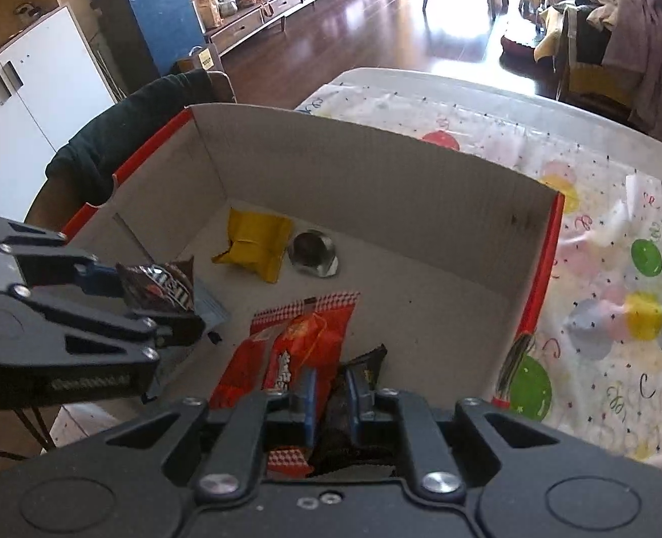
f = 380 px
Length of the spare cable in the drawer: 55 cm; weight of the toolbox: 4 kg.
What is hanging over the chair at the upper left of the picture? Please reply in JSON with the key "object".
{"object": "dark piece of clothing or cloth"}
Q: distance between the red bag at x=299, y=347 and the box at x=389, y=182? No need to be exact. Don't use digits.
five inches
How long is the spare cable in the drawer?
The spare cable is 55 cm long.
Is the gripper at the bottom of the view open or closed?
The gripper at the bottom is open.
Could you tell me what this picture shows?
Dark robot grippers reach into an open cardboard box holding a few wrapped snacks, on a table with a colourful balloon-patterned cover.
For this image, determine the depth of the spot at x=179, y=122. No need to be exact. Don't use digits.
eleven inches
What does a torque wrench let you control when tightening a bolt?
The tightening force (torque)
